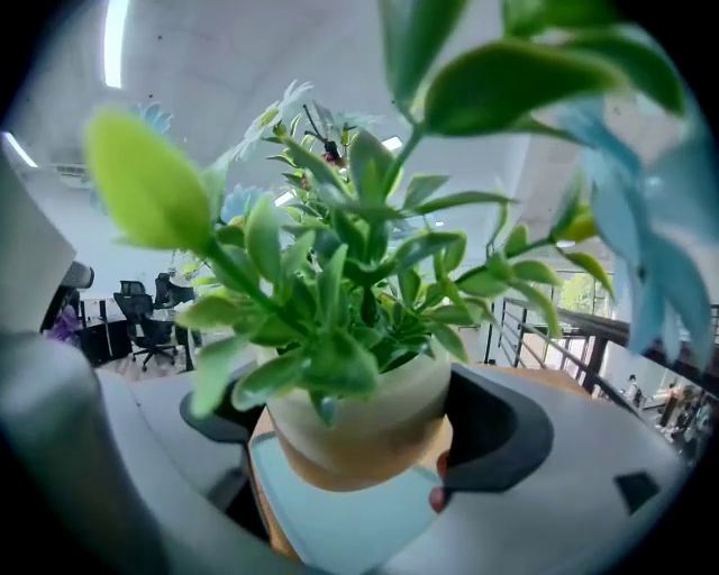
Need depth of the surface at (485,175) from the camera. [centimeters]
Roughly 208.6 centimeters
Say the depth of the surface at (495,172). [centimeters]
Roughly 197.3 centimeters
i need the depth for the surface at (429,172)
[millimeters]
Roughly 2613 millimeters
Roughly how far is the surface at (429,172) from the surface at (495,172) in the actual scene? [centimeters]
Roughly 113.5 centimeters
